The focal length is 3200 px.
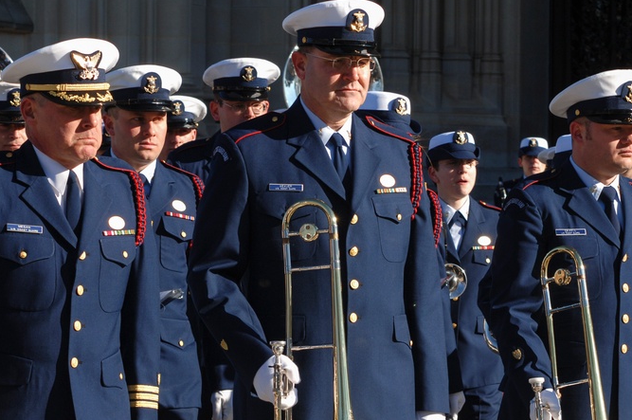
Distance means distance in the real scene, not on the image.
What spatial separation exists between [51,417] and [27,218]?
0.60m

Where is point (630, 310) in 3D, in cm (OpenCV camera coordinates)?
(111, 35, 1126)

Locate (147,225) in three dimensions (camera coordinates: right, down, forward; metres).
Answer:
(-0.54, 0.05, 10.36)

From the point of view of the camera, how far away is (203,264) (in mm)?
9788

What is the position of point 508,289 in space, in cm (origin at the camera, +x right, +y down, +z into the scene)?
(67, 28, 1108)

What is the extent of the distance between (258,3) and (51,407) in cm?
2158

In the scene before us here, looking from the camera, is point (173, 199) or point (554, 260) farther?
point (173, 199)

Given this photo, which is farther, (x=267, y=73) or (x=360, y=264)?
(x=267, y=73)

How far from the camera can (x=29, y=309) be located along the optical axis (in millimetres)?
9546

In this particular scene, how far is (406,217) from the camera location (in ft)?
33.7

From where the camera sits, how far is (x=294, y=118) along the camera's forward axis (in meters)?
10.3

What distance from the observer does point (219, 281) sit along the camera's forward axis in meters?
9.71

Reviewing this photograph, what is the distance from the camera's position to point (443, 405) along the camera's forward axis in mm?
10377

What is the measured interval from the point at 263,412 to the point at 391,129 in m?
1.22

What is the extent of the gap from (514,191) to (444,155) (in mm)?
4229

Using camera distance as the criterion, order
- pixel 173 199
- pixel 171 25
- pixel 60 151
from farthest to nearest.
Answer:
pixel 171 25 > pixel 173 199 > pixel 60 151

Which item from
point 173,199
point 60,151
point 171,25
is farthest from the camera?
point 171,25

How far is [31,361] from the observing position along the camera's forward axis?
9.55m

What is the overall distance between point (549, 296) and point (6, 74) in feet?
7.04

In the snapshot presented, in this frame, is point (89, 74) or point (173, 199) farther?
point (173, 199)

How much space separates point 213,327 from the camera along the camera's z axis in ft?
31.5

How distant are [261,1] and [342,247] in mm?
21122

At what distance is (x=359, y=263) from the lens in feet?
32.8
